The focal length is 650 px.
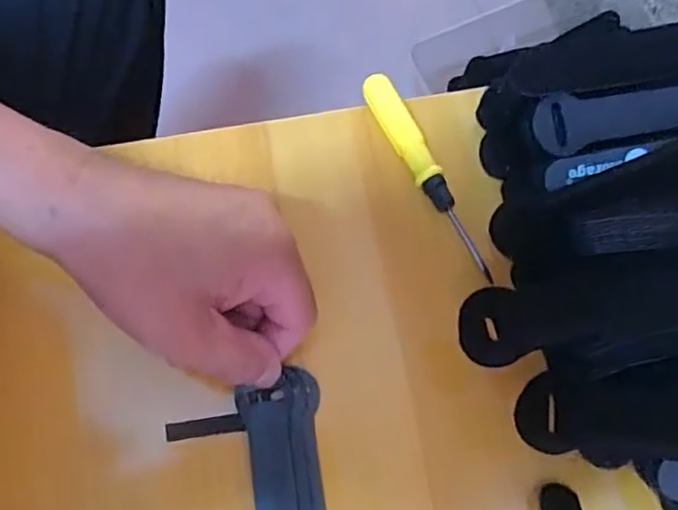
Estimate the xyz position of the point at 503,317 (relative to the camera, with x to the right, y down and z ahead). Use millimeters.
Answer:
(65, 25, 255)

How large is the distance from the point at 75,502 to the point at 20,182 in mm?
427

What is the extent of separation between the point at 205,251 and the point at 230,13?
1.345 m

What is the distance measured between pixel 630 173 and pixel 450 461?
173mm

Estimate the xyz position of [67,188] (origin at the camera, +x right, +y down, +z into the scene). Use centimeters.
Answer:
(-10.3, -2.5, 24.5)

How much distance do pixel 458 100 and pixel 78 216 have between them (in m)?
0.208

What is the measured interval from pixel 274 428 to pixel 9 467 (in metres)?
0.268

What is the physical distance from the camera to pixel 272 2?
140.1cm

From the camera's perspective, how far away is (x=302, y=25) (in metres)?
1.401

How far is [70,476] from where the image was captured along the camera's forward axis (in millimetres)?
575

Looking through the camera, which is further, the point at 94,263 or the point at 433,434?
the point at 433,434

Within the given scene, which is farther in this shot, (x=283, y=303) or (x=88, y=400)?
(x=88, y=400)

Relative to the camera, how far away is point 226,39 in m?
1.453

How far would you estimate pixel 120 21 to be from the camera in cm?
50.7

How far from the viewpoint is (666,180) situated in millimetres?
277

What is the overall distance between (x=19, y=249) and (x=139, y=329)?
37.0 centimetres

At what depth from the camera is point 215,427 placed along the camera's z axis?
0.308 metres

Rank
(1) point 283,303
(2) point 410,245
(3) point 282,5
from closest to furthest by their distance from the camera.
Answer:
1. (1) point 283,303
2. (2) point 410,245
3. (3) point 282,5

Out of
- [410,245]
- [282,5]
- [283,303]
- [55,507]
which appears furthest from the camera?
[282,5]

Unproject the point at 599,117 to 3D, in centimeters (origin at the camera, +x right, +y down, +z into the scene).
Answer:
(12.0, -6.3, 29.9)

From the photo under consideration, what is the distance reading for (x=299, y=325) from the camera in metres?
0.297

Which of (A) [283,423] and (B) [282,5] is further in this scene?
(B) [282,5]

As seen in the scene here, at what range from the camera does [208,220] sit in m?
0.264
